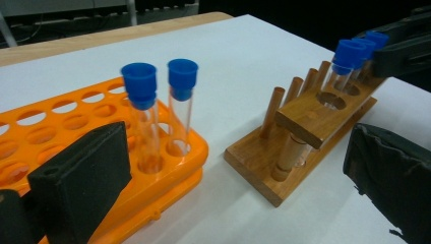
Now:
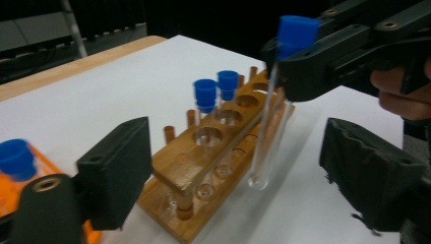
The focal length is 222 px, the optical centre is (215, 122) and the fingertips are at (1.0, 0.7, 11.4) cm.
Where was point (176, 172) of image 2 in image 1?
[309, 125]
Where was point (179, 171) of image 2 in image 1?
[311, 124]
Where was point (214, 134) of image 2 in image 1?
[333, 102]
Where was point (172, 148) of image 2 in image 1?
[299, 104]
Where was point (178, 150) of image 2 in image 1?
[306, 106]
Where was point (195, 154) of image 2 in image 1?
[323, 113]
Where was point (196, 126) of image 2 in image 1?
[320, 89]
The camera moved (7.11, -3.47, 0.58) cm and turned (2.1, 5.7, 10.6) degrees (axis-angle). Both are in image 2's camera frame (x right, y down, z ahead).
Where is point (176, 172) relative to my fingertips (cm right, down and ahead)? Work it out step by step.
Same point in image 1: (309, 125)
Lens distortion: small
Corrected for the turn = (309, 125) rotated by (-2.1, -5.7, -10.6) degrees = (284, 118)
Parallax in x = 284 - 176 = 108 px
Pixels from centre = 284 - 215 = 69 px
Depth = (focal length × move right - pixels from centre × move ahead) / parallax = (222 × 7.11 - 69 × 0.58) / 108 = (1578.42 - 40.02) / 108 = 1538.4 / 108 = 14.2 cm
Right of the camera = (x - centre x) × depth / focal length = (176 - 215) × 14.2 / 222 = -2.5 cm
Down from the camera = (y - centre y) × depth / focal length = (172 - 122) × 14.2 / 222 = 3.2 cm
Offset = (right, down, depth) - fingertips = (-2.5, 3.2, 14.2) - (1.0, 0.7, 11.4) = (-3.5, 2.5, 2.8) cm
Between the fingers? no
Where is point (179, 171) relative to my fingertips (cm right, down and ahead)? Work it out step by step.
Same point in image 1: (311, 124)
Lens distortion: small
Corrected for the turn = (311, 124) rotated by (-2.1, -5.7, -10.6) degrees = (285, 117)
Parallax in x = 285 - 179 = 106 px
Pixels from centre = 285 - 215 = 70 px
Depth = (focal length × move right - pixels from centre × move ahead) / parallax = (222 × 7.11 - 70 × 0.58) / 106 = (1578.42 - 40.6) / 106 = 1537.82 / 106 = 14.5 cm
Right of the camera = (x - centre x) × depth / focal length = (179 - 215) × 14.5 / 222 = -2.4 cm
Down from the camera = (y - centre y) × depth / focal length = (171 - 122) × 14.5 / 222 = 3.2 cm
Offset = (right, down, depth) - fingertips = (-2.4, 3.2, 14.5) - (1.0, 0.7, 11.4) = (-3.4, 2.5, 3.1) cm
Between the fingers? no
